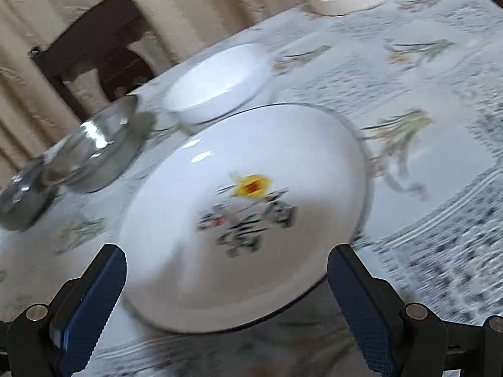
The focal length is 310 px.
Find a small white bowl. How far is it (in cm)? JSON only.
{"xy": [202, 86], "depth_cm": 33.4}
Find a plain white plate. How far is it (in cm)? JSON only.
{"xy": [231, 231], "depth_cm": 20.6}
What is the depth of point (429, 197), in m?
0.156
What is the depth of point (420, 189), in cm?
16.3
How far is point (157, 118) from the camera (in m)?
0.428
